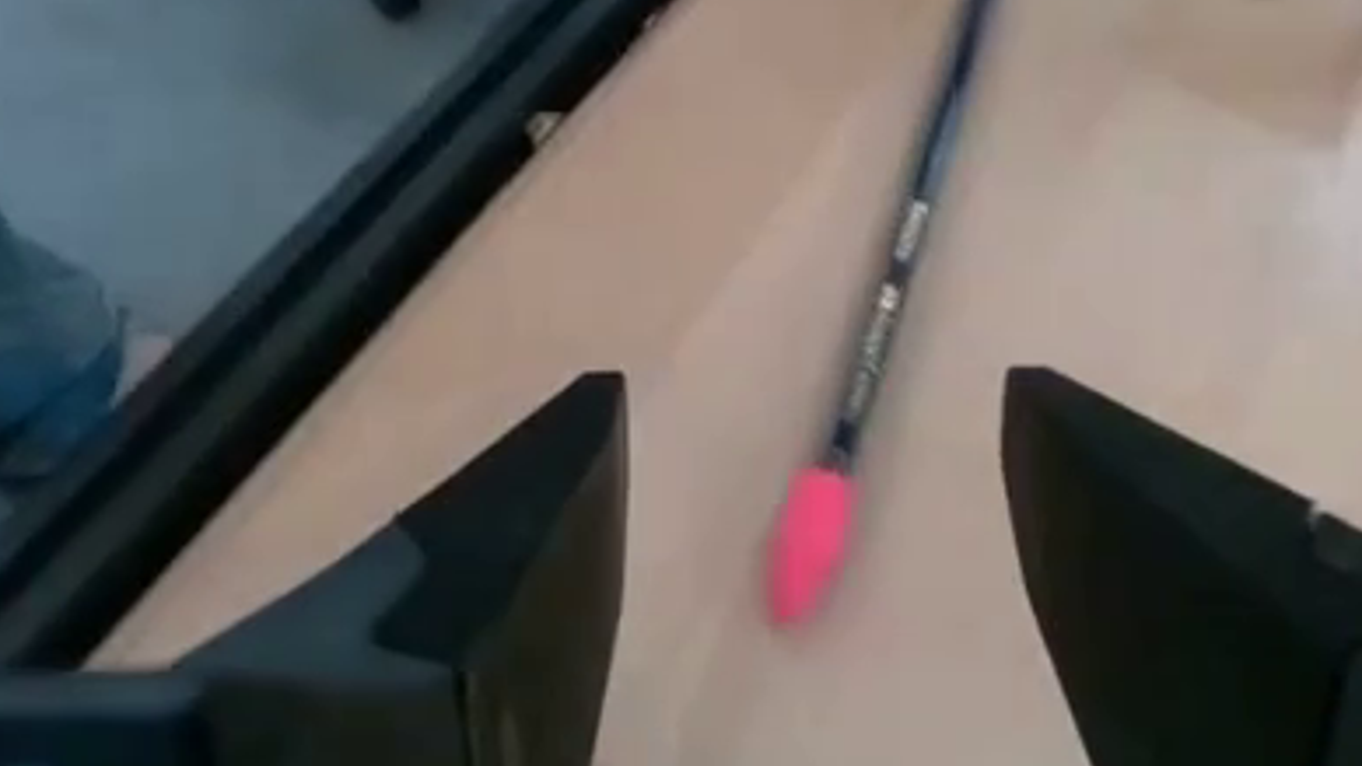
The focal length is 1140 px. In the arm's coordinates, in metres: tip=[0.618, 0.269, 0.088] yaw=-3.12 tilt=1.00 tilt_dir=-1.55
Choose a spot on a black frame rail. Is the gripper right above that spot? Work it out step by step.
Black frame rail: pixel (491, 169)
Going straight down, the gripper lands at: (791, 687)
Error right in the picture ≈ -0.060 m
Error up in the picture ≈ 0.103 m
Picture right, in the arm's axes = (cos(yaw), sin(yaw)) = (cos(-3.12), sin(-3.12)) = (-1.000, -0.022)
Picture up, in the arm's axes = (-sin(yaw), cos(yaw)) = (0.022, -1.000)
Move = error right × picture right + error up × picture up = -0.060 × (-1.000, -0.022) + 0.103 × (0.022, -1.000) = (0.062, -0.102) m
New position = tip + move = (0.618, 0.269) + (0.062, -0.102) = (0.680, 0.167) m
Length of the move = √(0.062² + (-0.102)²) = 0.119 m
Lined up (within 0.02 m)? 0.119 ≥ 0.02, so no
